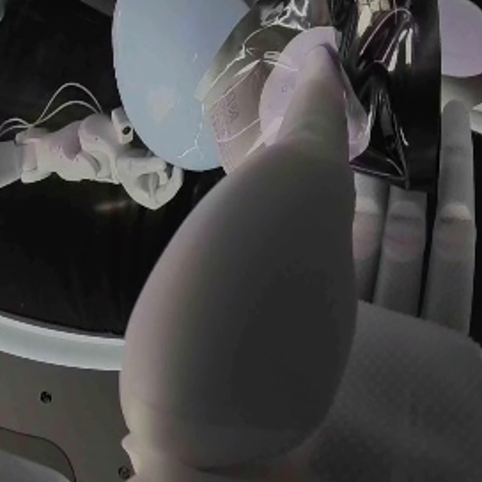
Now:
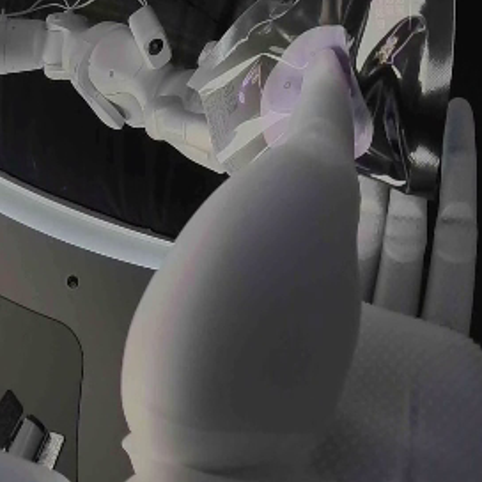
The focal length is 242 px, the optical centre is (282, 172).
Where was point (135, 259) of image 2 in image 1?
[100, 365]
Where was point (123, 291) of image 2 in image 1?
[95, 397]
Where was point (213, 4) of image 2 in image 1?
hidden
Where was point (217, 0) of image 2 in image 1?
hidden
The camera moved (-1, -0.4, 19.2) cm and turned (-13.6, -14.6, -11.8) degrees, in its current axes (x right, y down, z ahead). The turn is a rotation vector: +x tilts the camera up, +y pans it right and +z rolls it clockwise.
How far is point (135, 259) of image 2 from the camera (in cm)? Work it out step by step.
Same point in image 1: (100, 365)
Lens distortion: too large to triangulate
Depth ≈ 142.7 cm
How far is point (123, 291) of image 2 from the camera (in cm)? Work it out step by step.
Same point in image 1: (95, 397)
Lens distortion: too large to triangulate
Depth ≈ 125.4 cm
